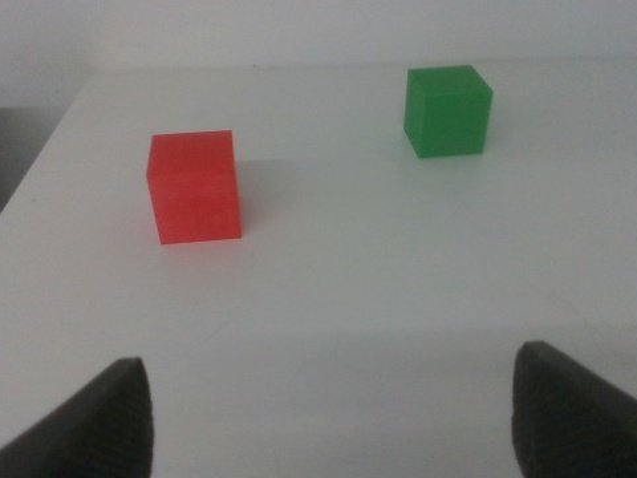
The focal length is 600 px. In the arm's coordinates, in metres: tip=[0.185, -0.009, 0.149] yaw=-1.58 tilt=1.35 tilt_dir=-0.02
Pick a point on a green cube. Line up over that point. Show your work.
Green cube: at (447, 92)
Where the gripper would land: below the picture
Error right in the picture ≈ 0.093 m
Error up in the picture ≈ 0.327 m
Picture right, in the arm's axes = (cos(yaw), sin(yaw)) = (cos(-1.58), sin(-1.58)) = (-0.009, -1.000)
Picture up, in the arm's axes = (-sin(yaw), cos(yaw)) = (1.000, -0.009)
Move = error right × picture right + error up × picture up = 0.093 × (-0.009, -1.000) + 0.327 × (1.000, -0.009) = (0.326, -0.096) m
Goal = tip + move = (0.185, -0.009) + (0.326, -0.096) = (0.511, -0.105) m
Distance to move = √(0.326² + (-0.096)²) = 0.340 m
Lined up to begin with (within 0.02 m)? 0.340 ≥ 0.02, so no
